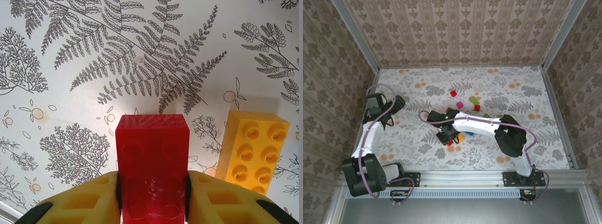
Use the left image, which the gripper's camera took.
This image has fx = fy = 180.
Along the gripper's pointing direction, the orange brick at 252,149 lies ahead of the fingertips by 3cm.
In gripper coordinates, the offset from the fingertips to the red brick at 152,144 is 0cm left, 2cm up and 0cm back.
Measured against the claw, the orange brick at 252,149 lies right.
